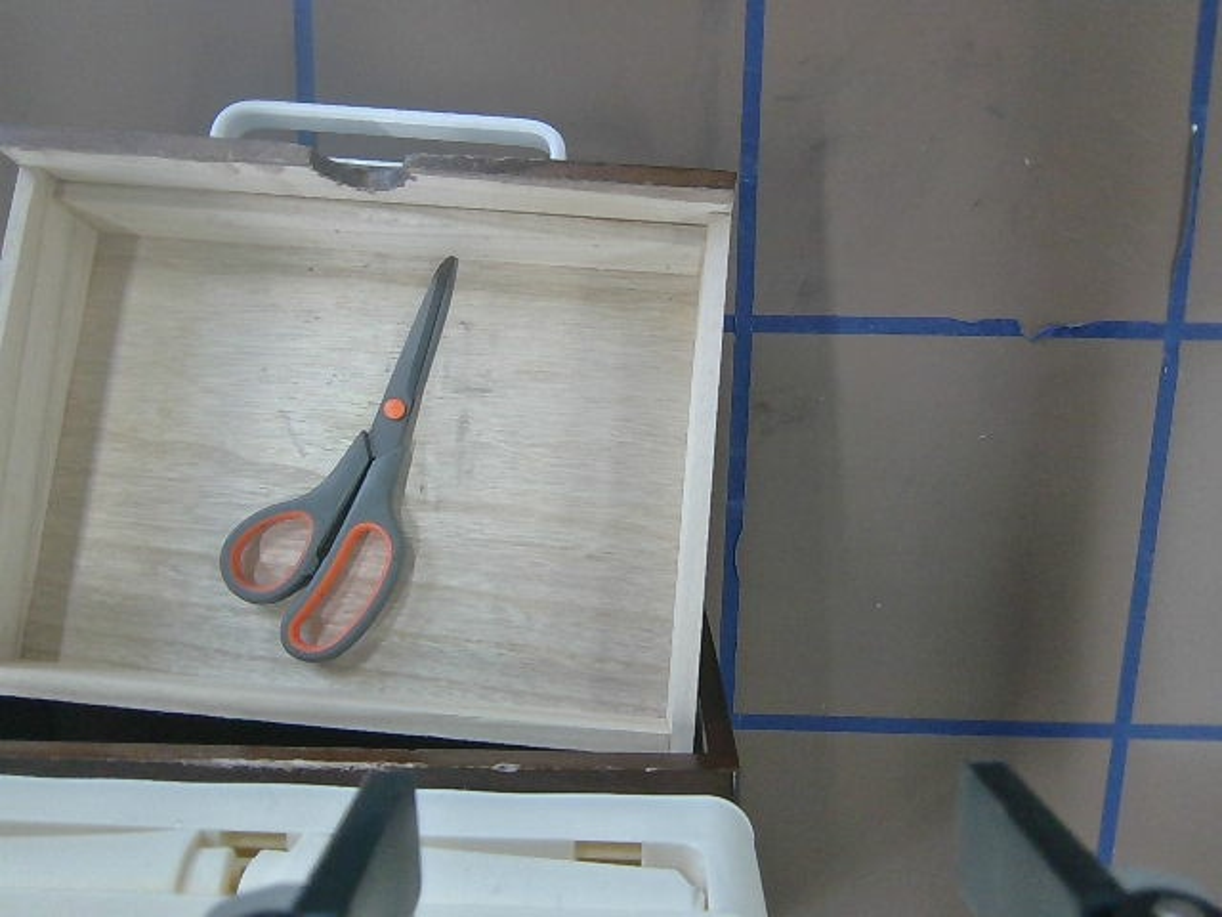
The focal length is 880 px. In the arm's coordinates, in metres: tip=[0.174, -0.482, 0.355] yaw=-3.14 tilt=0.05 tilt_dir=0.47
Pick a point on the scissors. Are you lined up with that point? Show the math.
Scissors: at (325, 545)
Spot straight below the gripper: (665, 520)
Offset right in the picture ≈ -0.157 m
Offset up in the picture ≈ -0.008 m
Picture right, in the arm's axes = (cos(yaw), sin(yaw)) = (cos(-3.14), sin(-3.14)) = (-1.000, -0.002)
Picture up, in the arm's axes = (-sin(yaw), cos(yaw)) = (0.002, -1.000)
Move = offset right × picture right + offset up × picture up = -0.157 × (-1.000, -0.002) + (-0.008) × (0.002, -1.000) = (0.157, 0.008) m
New position = tip + move = (0.174, -0.482) + (0.157, 0.008) = (0.331, -0.474) m
Length of the move = √(0.157² + 0.008²) = 0.157 m
Lined up (within 0.02 m)? 0.157 ≥ 0.02, so no
